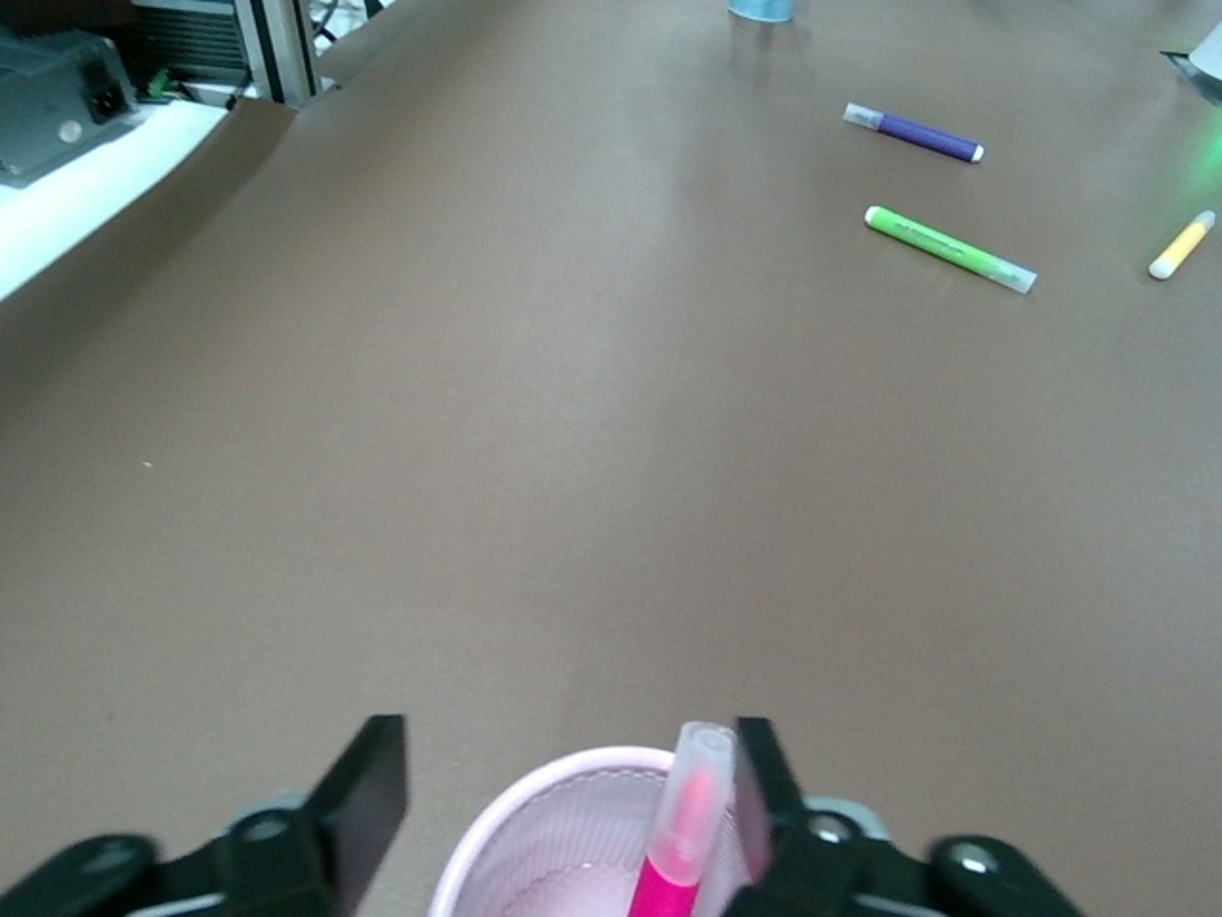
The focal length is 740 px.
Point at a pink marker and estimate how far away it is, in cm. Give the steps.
Pixel: (697, 788)
Edges: (658, 815), (716, 834)
Size in the image = sqrt((716 - 658)**2 + (834 - 815)**2) = 61 px
True size ~ 1.4 cm
Distance from the camera = focal length * true size / size in the image = 740 * 1.4 / 61 = 17.0 cm
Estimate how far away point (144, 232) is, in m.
0.474
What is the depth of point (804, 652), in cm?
31.5
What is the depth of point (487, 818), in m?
0.182
